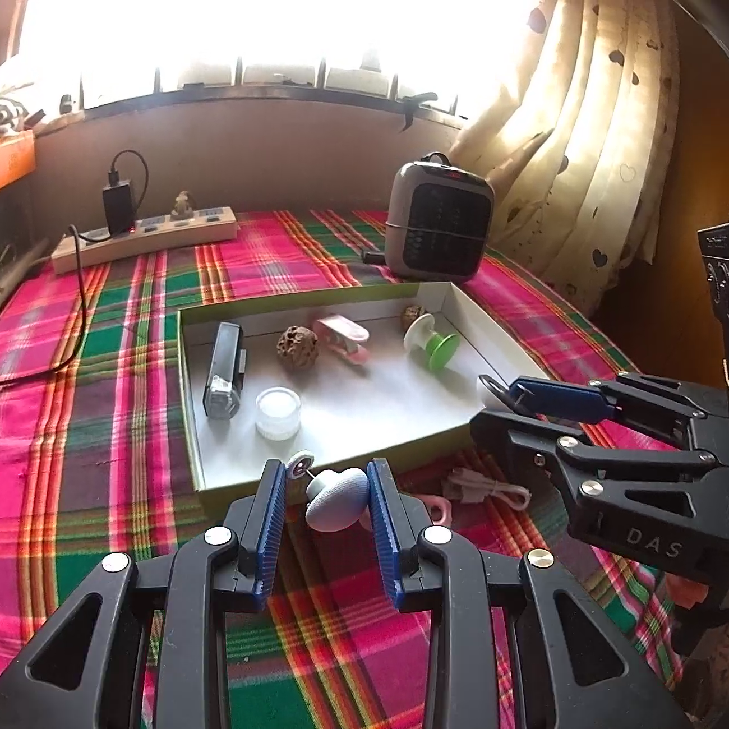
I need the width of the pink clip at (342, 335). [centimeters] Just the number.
2.6
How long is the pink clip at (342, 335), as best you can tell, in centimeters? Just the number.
4.5
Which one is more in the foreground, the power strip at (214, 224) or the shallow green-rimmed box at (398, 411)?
shallow green-rimmed box
